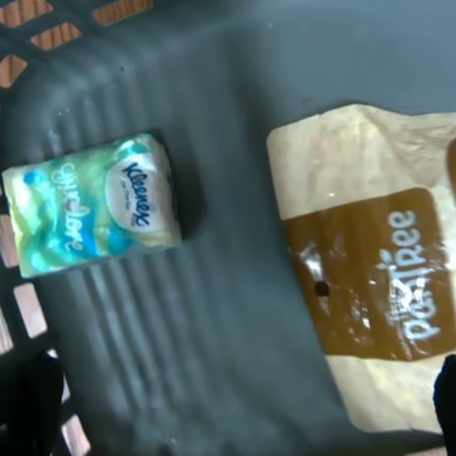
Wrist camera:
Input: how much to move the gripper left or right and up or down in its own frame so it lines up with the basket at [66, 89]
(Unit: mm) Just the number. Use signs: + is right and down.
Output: (-92, -44)
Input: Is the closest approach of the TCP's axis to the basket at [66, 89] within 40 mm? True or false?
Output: false
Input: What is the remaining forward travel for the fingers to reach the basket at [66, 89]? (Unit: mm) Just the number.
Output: 151
